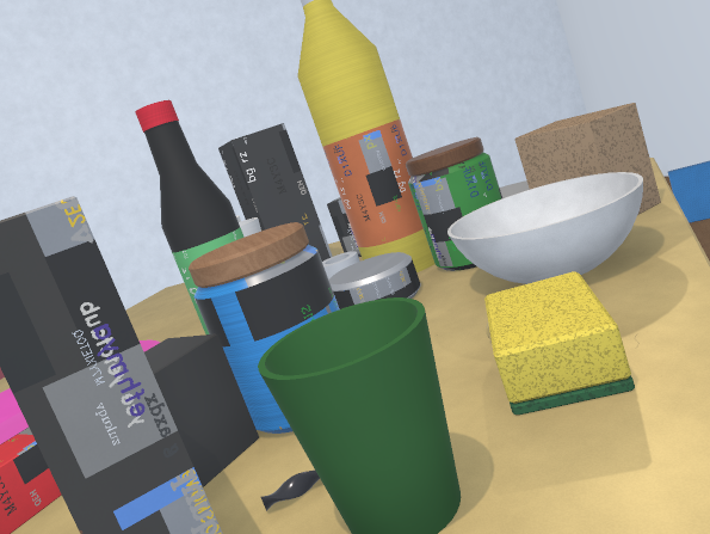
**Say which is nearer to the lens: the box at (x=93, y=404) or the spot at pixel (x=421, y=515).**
The box at (x=93, y=404)

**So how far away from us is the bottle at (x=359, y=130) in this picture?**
About 22.4 inches

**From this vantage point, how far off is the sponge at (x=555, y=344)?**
About 10.8 inches

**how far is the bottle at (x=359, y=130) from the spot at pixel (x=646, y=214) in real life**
About 10.9 inches

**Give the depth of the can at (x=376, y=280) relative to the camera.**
About 19.8 inches

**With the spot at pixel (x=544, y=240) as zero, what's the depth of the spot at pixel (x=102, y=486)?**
About -8.0 inches

